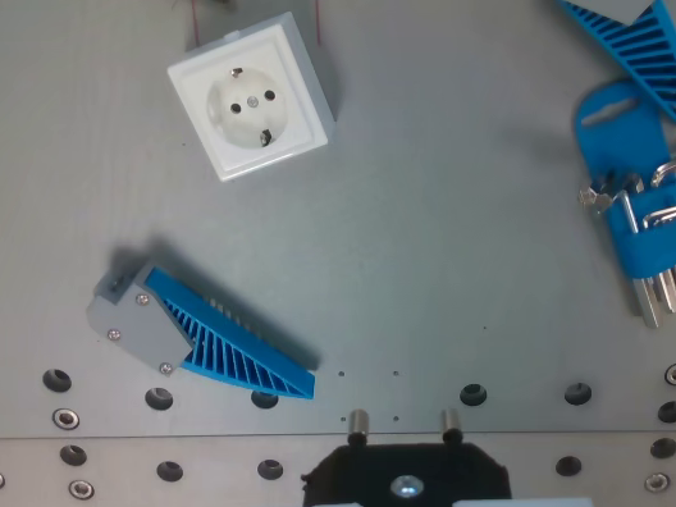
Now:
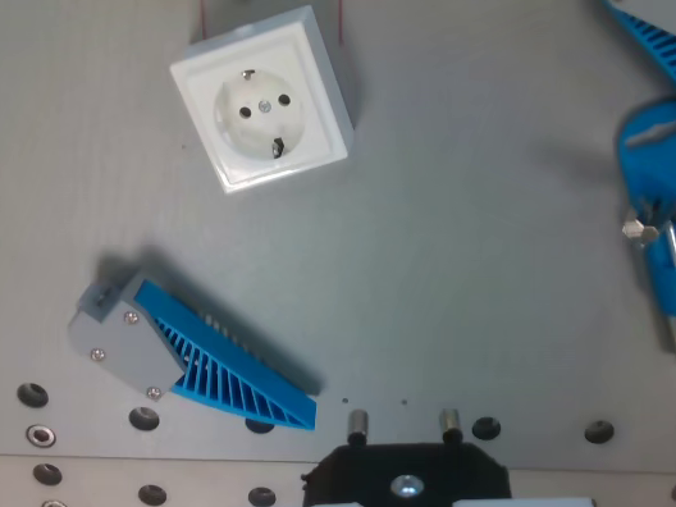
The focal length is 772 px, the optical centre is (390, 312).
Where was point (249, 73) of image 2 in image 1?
[236, 71]
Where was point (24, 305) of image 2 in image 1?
[47, 296]
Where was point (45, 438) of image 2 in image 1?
[70, 421]
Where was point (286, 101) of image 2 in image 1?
[271, 96]
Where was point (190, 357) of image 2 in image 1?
[197, 336]
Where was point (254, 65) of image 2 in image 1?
[240, 64]
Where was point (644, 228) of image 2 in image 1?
[598, 196]
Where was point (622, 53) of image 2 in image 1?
[572, 40]
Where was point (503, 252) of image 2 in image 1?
[478, 228]
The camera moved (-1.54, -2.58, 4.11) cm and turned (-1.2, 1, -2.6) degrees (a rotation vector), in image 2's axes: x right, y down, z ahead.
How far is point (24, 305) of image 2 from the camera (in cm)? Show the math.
Same point in image 1: (47, 296)
Lens distortion: small
Corrected for the turn = (47, 296) rotated by (1.2, -1, 2.6) degrees = (32, 264)
Disparity in y = 264 - 305 = -41 px
Pixels from centre = 264 - 312 = -48 px
Depth = (focal length × move down - pixels from centre × move ahead) / disparity = (772 × (-2.58) - (-48) × 4.11) / (-41) = (-1991.76 - (-197.28)) / (-41) = -1794.48 / (-41) = 43.8 cm
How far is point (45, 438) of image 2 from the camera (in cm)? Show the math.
Same point in image 1: (70, 421)
Lens distortion: small
Corrected for the turn = (70, 421) rotated by (1.2, -1, 2.6) degrees = (51, 390)
Disparity in y = 390 - 438 = -48 px
Pixels from centre = 390 - 312 = 78 px
Depth = (focal length × move down - pixels from centre × move ahead) / disparity = (772 × (-2.58) - 78 × 4.11) / (-48) = (-1991.76 - 320.58) / (-48) = -2312.34 / (-48) = 48.2 cm
